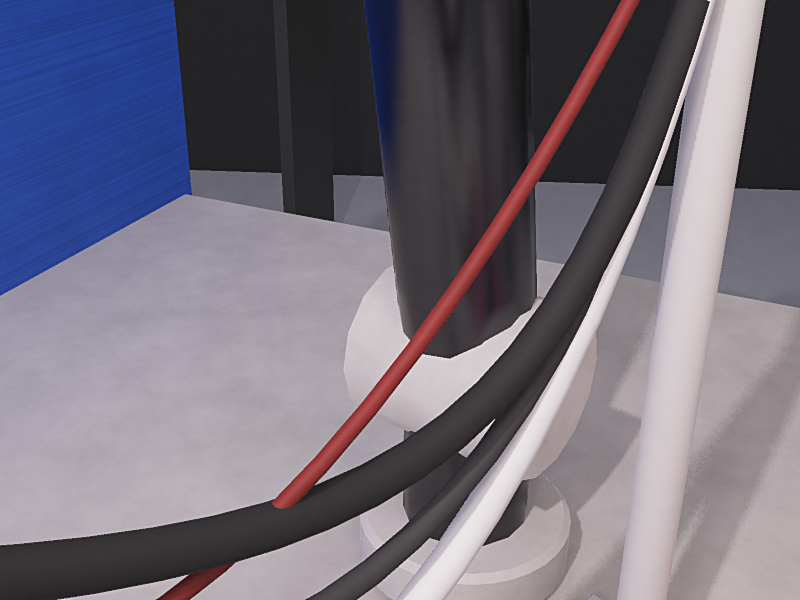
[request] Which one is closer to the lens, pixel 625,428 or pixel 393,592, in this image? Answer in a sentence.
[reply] In the comparison between pixel 625,428 and pixel 393,592, the closer to the camera is pixel 393,592.
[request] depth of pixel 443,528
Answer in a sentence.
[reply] In camera coordinates, pixel 443,528 has a depth of 22.1in.
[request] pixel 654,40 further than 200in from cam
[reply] no
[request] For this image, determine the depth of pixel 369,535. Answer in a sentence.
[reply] From the viewpoint of this photo, pixel 369,535 is 22.6in away.
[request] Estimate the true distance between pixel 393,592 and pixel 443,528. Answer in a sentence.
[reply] Measured in 3D, the distance from pixel 393,592 to pixel 443,528 is 1.8in.
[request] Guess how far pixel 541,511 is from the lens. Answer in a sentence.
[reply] Seen from the camera, pixel 541,511 lies at a depth of 23.2in.
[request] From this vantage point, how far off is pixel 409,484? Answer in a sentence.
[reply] Pixel 409,484 is at a depth of 11.3in.
